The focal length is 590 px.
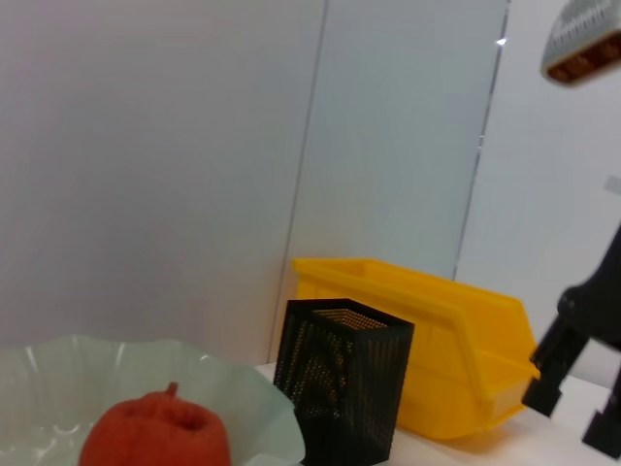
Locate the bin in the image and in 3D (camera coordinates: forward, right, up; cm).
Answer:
(427, 340), at (49.8, 10.4, -8.8)

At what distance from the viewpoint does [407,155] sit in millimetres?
752

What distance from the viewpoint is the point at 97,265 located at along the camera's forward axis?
17.88 inches

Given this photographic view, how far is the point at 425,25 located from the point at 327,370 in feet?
1.593

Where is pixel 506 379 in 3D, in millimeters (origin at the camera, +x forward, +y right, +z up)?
(566, 192, -136)

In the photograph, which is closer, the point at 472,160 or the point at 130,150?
the point at 130,150

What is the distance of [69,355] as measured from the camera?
42.4cm

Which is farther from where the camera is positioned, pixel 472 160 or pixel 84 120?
pixel 472 160

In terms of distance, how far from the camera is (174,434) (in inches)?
12.86

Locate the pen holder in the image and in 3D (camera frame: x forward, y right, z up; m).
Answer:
(340, 393), at (0.408, 0.025, -0.109)

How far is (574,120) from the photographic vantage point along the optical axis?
32.37 inches

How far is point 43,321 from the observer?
431 millimetres

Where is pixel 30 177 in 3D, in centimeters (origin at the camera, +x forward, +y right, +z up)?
(40.4, -18.5, 4.0)

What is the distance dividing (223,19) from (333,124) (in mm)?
177

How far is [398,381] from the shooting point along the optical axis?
444mm

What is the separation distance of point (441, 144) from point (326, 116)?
0.250m

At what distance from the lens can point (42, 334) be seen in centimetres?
43.2

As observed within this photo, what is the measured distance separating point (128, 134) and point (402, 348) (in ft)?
0.859
